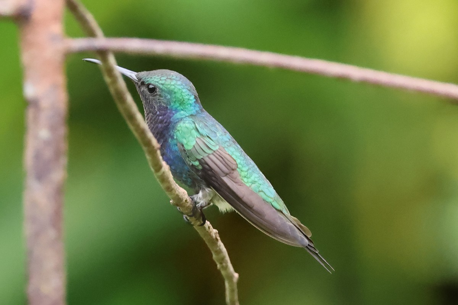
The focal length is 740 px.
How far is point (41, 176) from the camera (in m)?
0.119
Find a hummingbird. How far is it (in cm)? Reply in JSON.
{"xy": [213, 158], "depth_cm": 22.3}
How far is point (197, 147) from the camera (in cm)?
22.4
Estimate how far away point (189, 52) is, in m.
0.118
